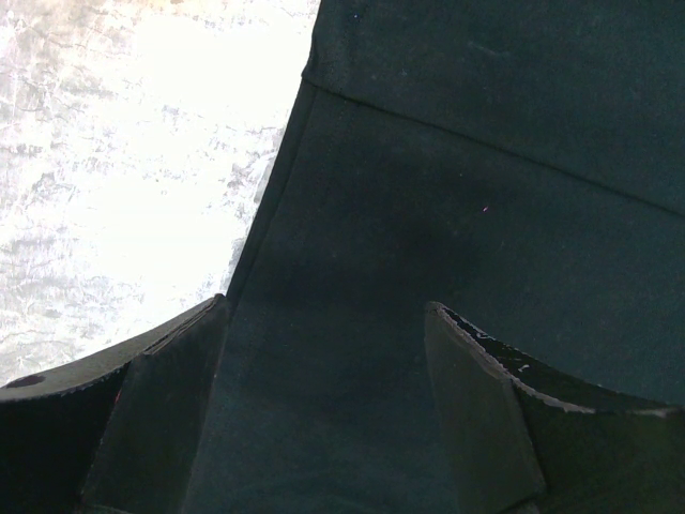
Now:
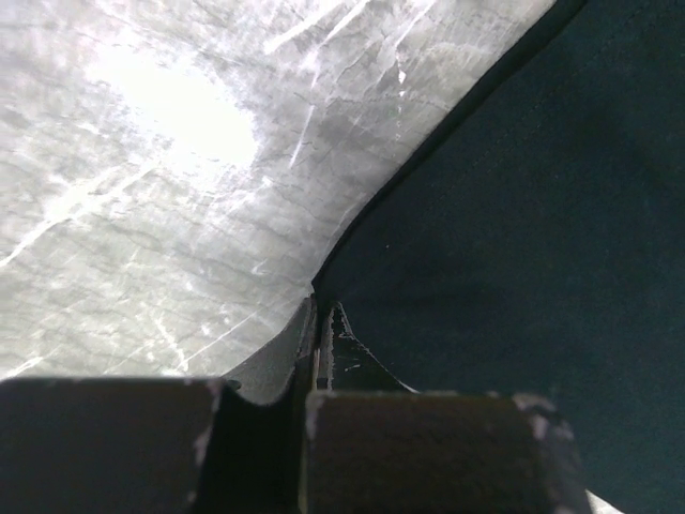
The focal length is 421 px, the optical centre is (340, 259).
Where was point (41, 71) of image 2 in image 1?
[61, 282]
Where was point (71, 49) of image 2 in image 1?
[74, 265]
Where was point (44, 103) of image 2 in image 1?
[66, 299]
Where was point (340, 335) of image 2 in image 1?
on the gripper
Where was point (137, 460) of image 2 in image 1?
on the gripper
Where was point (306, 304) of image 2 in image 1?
on the gripper
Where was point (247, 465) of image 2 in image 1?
on the gripper
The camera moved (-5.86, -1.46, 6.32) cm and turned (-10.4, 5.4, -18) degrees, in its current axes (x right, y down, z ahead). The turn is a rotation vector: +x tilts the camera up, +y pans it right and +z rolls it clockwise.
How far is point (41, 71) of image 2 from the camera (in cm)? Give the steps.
Same point in image 1: (61, 282)
Lens distortion: small
With the camera's turn undone = (61, 282) rotated by (10.4, -5.4, 18) degrees = (12, 102)
Parallax in y = 102 - 71 = 31 px
Pixels from centre = 102 - 259 = -157 px
Depth = (focal length * move down - pixels from centre * move ahead) / parallax = (421 * (-1.46) - (-157) * 6.32) / 31 = (-614.66 - (-992.24)) / 31 = 377.58 / 31 = 12.2 cm
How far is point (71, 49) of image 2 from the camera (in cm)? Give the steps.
Same point in image 1: (74, 265)
Lens distortion: small
With the camera's turn undone = (74, 265) rotated by (10.4, -5.4, 18) degrees = (30, 88)
Parallax in x = 30 - 71 = -41 px
Pixels from centre = 30 - 340 = -310 px
Depth = (focal length * move right - pixels from centre * move ahead) / parallax = (421 * (-5.86) - (-310) * 6.32) / (-41) = (-2467.06 - (-1959.2)) / (-41) = -507.86 / (-41) = 12.4 cm
